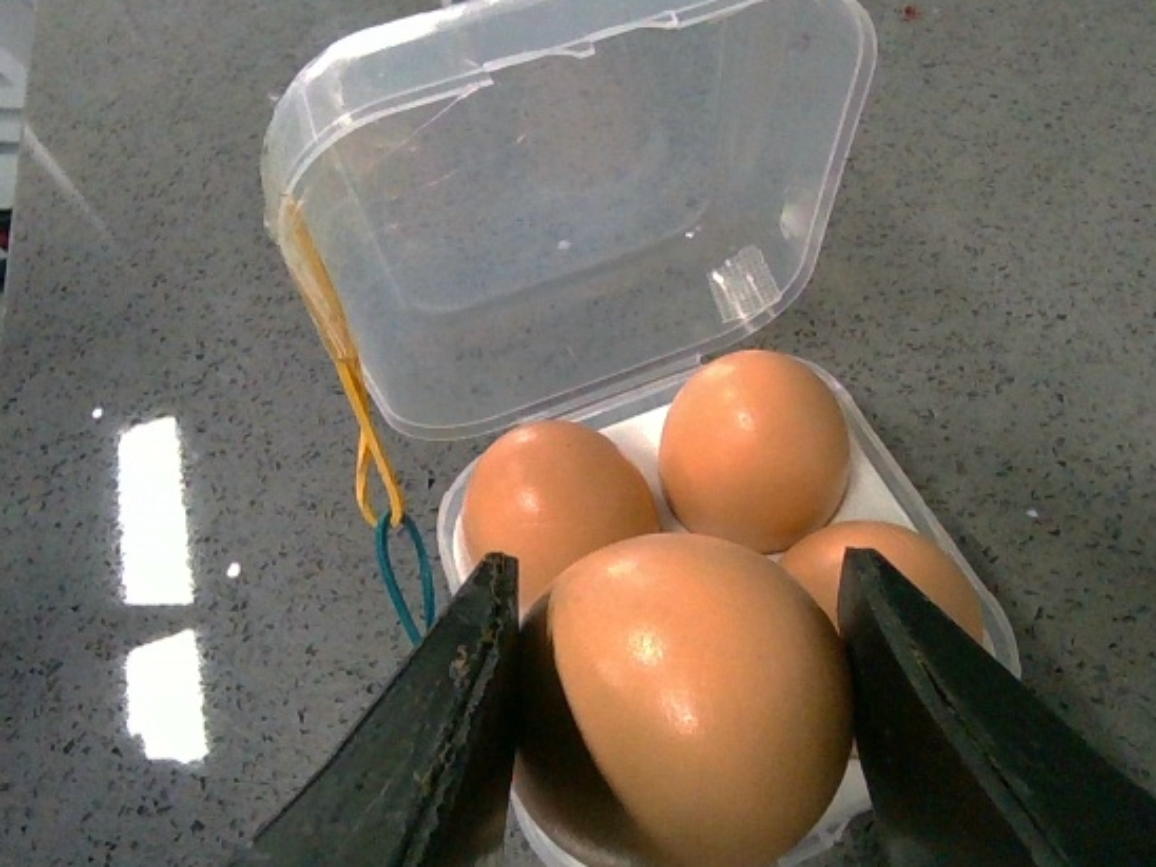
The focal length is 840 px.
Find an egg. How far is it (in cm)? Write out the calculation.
Location: (686, 735)
Endpoints: (522, 709), (851, 709)
Size in the image = 851 - 522 = 329 px
True size ~ 3.4 cm
Depth = focal length * true size / size in the image = 840 * 3.4 / 329 = 8.7 cm
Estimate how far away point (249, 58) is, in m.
0.394
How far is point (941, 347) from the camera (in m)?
0.246
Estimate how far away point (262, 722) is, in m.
0.200
